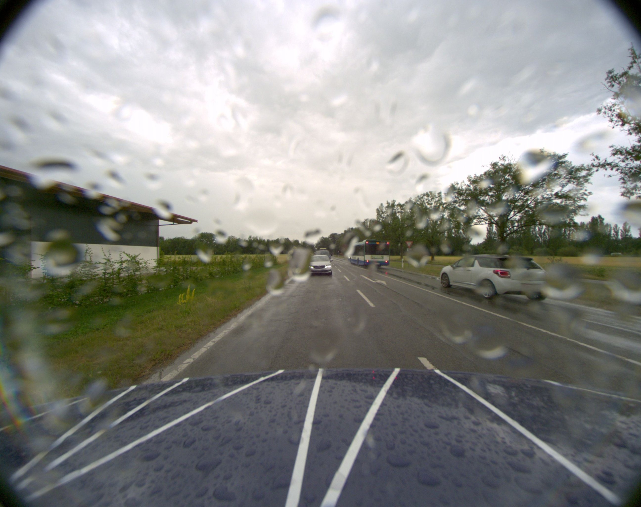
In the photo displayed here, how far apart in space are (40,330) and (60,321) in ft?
2.01

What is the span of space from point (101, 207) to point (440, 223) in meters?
42.5

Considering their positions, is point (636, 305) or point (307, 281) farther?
point (307, 281)

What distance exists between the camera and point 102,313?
7132 mm

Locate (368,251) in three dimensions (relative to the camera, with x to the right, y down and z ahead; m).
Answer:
(4.39, -0.38, 21.14)

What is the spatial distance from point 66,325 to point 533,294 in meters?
12.3

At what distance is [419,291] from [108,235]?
106 feet

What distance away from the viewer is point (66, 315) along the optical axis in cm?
659

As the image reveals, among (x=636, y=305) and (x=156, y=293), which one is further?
(x=156, y=293)

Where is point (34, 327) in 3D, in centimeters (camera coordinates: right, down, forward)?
(-726, 179, 568)

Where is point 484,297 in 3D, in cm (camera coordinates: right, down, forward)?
(540, 136, 746)

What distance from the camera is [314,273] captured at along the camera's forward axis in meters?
15.4

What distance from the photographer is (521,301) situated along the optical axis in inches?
235

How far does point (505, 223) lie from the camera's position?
854 inches

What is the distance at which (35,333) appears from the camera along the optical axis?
542cm

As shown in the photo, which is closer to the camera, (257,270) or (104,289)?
(104,289)

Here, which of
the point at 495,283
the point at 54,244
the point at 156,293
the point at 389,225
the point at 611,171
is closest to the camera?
the point at 495,283

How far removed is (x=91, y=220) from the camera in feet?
76.4

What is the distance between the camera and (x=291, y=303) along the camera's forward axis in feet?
24.9

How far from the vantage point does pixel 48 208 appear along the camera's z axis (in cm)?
1965

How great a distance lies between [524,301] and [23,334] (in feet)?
40.6

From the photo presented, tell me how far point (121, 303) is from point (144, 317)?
5.90 ft

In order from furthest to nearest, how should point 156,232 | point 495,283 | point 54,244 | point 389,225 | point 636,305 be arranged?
1. point 389,225
2. point 156,232
3. point 54,244
4. point 636,305
5. point 495,283
